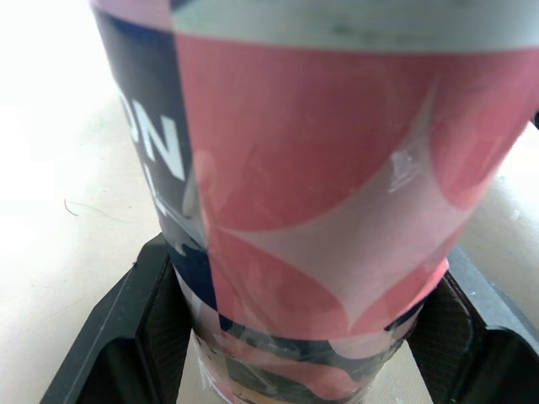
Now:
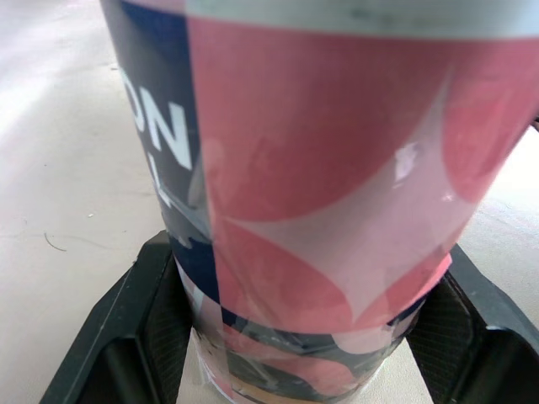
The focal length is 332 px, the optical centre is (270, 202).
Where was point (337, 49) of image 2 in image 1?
moved
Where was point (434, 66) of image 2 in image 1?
moved
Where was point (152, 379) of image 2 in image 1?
on the gripper
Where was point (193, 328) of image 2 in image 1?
on the gripper
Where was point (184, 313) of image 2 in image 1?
on the gripper
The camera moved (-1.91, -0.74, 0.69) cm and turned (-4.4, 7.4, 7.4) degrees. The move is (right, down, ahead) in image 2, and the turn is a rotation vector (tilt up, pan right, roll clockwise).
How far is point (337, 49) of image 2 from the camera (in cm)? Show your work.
In image 1: it moved, so can't triangulate
Depth by eye ≈ 3.4 cm
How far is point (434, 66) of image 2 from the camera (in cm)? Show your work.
In image 1: it moved, so can't triangulate
Depth by eye ≈ 3.6 cm
